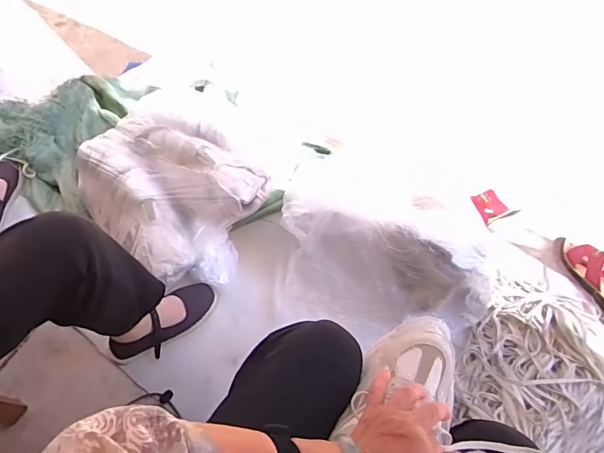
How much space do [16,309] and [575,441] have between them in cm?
101.6

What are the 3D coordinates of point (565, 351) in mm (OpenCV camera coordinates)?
(587, 280, 1004)

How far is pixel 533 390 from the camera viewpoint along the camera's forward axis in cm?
93.1

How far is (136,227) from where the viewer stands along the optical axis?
93.4 cm

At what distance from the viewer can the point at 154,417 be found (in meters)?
0.306

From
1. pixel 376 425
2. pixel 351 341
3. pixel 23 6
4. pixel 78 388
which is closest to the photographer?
pixel 376 425

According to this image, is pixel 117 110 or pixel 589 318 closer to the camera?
pixel 589 318

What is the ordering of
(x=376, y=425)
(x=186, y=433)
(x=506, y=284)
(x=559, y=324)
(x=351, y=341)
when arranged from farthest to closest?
(x=506, y=284)
(x=559, y=324)
(x=351, y=341)
(x=376, y=425)
(x=186, y=433)

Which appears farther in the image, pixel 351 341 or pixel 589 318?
pixel 589 318

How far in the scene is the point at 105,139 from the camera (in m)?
0.995

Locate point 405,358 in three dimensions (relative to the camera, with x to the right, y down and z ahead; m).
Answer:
(0.119, 0.152, 0.519)

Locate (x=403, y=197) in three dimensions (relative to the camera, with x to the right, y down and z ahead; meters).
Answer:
(0.256, -0.074, 1.129)

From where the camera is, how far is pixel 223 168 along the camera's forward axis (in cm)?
98.2

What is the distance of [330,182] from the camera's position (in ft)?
3.811

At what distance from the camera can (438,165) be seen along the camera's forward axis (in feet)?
4.333

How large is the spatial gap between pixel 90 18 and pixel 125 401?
4.259ft

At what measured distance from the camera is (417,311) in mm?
899

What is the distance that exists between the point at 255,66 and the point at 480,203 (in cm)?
88.5

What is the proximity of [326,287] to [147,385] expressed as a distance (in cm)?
41.3

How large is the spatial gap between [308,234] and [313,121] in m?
0.604

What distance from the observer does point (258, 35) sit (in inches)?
63.61

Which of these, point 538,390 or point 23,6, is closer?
point 538,390

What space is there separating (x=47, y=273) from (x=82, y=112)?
73.1cm
